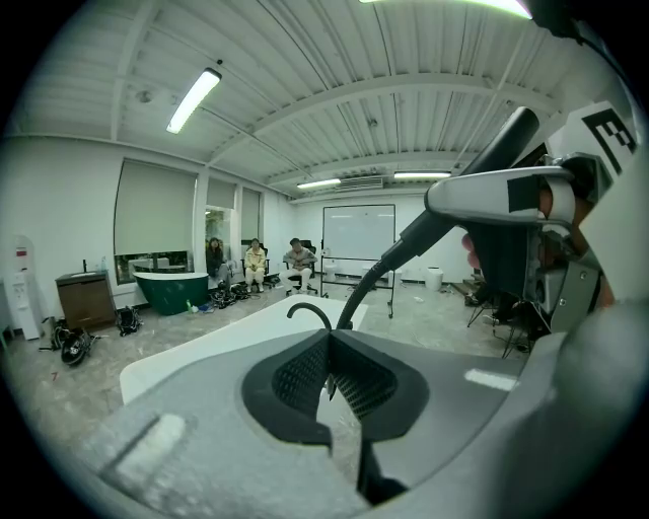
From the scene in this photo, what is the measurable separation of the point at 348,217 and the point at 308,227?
8.885ft

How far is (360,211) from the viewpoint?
2316mm

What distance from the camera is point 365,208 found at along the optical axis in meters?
2.284

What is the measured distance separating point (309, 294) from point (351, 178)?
277.4 cm

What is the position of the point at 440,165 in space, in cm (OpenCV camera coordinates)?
(241.5, -195.4, 256.6)

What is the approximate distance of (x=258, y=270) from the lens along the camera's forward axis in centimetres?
297.9

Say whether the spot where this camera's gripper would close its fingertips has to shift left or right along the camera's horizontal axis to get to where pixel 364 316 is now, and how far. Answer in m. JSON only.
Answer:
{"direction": "right", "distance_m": 0.264}

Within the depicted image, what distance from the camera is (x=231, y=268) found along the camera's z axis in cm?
321.3

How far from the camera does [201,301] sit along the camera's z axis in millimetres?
2074

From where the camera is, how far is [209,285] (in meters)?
2.675

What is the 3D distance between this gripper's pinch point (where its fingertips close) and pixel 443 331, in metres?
2.229

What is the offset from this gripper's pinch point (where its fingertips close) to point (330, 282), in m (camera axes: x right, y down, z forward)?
(0.029, 0.403, 2.565)

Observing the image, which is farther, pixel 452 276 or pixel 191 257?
pixel 452 276

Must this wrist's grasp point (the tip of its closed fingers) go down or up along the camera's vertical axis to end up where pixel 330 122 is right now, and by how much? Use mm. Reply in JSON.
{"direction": "up", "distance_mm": 1969}

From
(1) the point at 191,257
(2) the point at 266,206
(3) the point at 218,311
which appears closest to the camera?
(3) the point at 218,311

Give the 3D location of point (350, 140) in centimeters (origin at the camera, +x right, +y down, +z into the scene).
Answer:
(37.5, -195.6, 220.2)

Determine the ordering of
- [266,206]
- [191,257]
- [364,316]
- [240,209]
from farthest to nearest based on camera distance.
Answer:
[266,206]
[240,209]
[191,257]
[364,316]

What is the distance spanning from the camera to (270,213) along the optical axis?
4.166m

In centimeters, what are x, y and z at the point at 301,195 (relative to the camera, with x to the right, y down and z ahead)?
(-88.0, -205.9, 488.1)

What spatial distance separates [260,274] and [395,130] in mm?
3517

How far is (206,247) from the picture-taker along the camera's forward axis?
2693mm

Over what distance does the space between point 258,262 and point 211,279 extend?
1.061m

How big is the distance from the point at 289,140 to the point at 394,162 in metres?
1.908

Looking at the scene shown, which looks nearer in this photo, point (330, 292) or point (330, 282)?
point (330, 282)

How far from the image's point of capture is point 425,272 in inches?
137.61

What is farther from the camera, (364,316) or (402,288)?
(402,288)

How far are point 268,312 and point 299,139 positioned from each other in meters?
2.626
